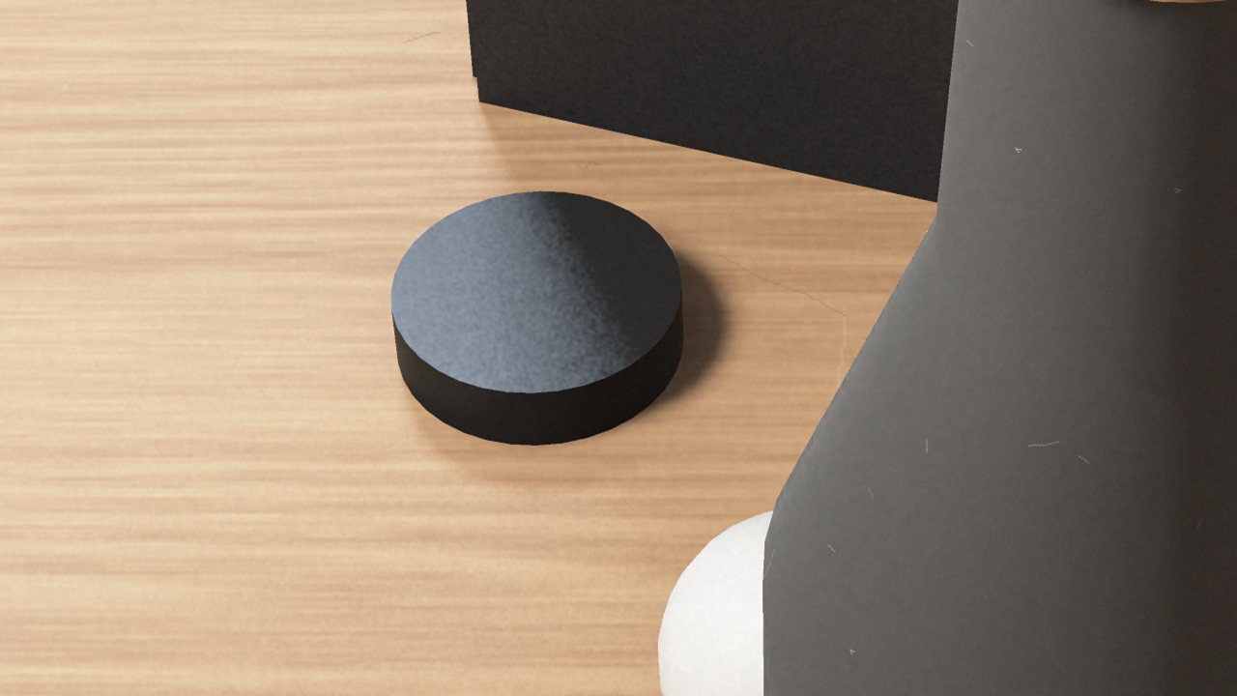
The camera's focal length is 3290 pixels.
[INFO] distance from camera to the spot at (919,547): 27 cm
[INFO] the spot at (90,252) depth: 53 cm
[INFO] lens-to-cap at pixel (537,317) distance: 50 cm
[INFO] the spot at (665,562) observed depth: 48 cm
[INFO] estimated depth of the spot at (880,53): 51 cm
[INFO] camera-to-spot at (581,248) distance: 51 cm
[INFO] the spot at (46,426) distance from lens: 50 cm
[INFO] depth to the spot at (498,307): 50 cm
